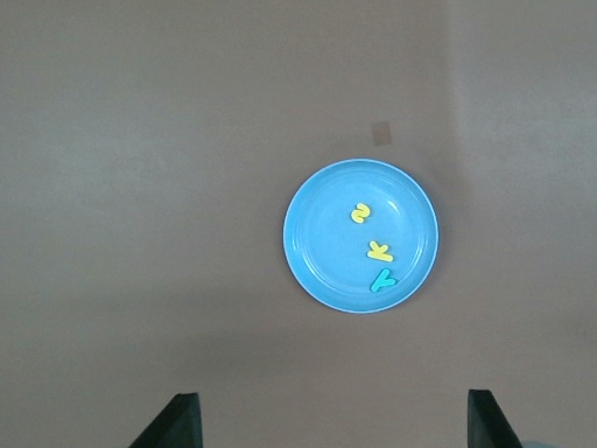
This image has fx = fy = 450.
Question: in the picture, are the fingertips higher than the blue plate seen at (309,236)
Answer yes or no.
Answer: No

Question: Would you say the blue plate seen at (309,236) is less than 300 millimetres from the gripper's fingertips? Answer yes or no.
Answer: No

